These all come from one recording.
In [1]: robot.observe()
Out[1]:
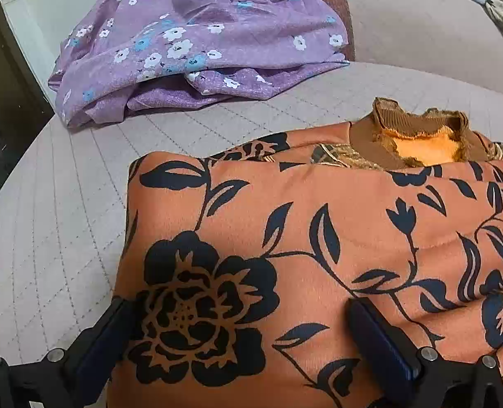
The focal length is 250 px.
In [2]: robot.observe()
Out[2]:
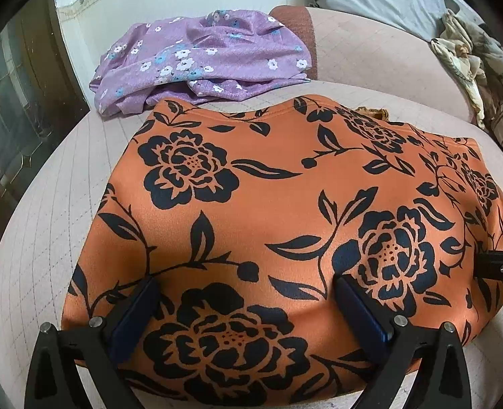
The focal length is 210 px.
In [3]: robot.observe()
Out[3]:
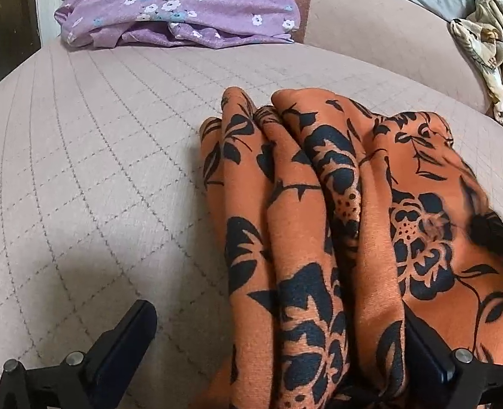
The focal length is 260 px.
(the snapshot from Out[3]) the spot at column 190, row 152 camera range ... 19 centimeters.
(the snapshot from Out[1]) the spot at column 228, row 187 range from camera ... 13 centimeters.
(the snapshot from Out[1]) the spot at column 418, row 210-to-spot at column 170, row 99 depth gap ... 14 centimeters.
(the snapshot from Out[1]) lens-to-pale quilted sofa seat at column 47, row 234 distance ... 18 centimeters.
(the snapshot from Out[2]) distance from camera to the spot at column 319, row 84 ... 36 centimeters.
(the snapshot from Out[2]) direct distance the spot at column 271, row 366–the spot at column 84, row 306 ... 10 centimeters.
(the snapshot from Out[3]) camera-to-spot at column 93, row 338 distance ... 10 centimeters.
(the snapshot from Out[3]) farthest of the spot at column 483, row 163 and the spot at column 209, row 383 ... The spot at column 483, row 163.
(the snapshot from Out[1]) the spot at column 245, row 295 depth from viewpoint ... 10 centimeters.
